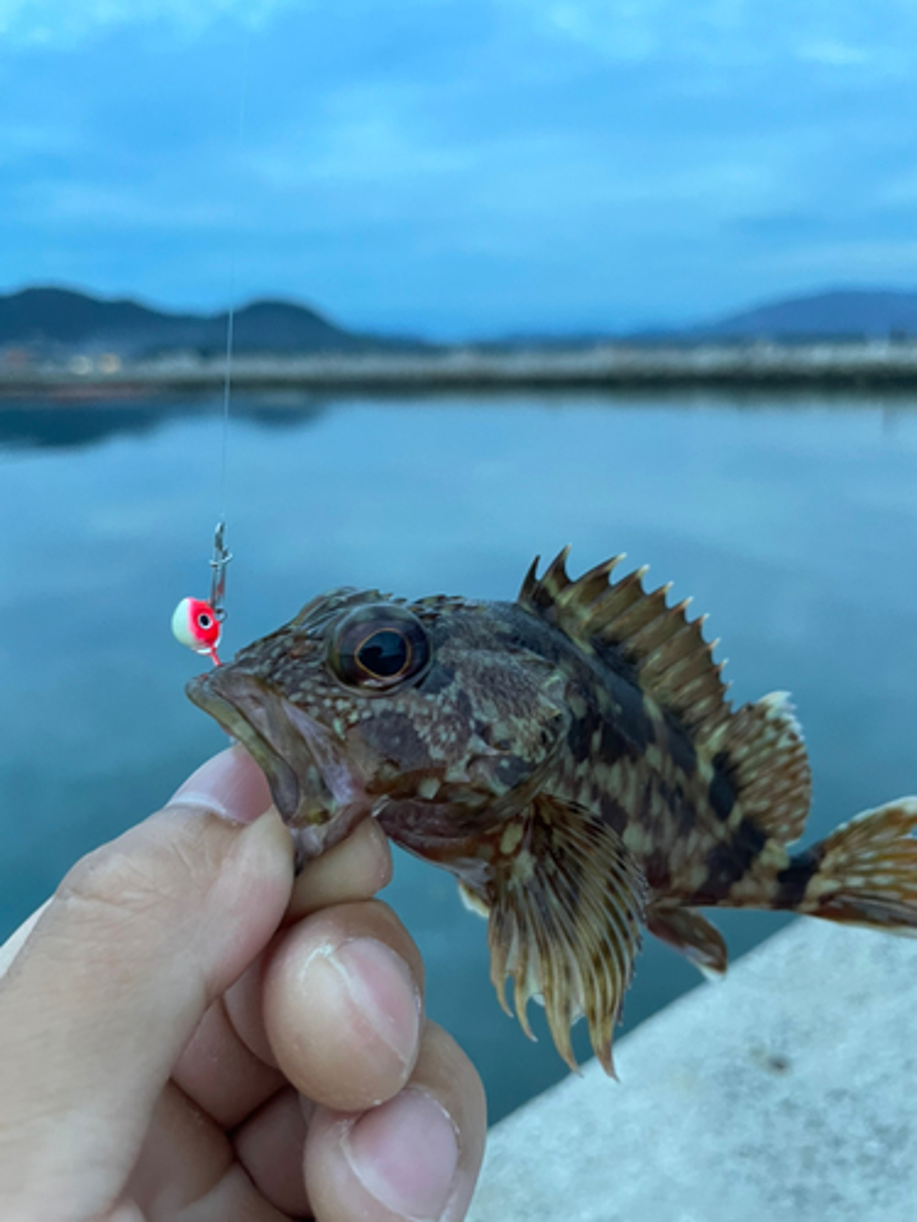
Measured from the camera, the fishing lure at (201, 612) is 0.145 meters away.
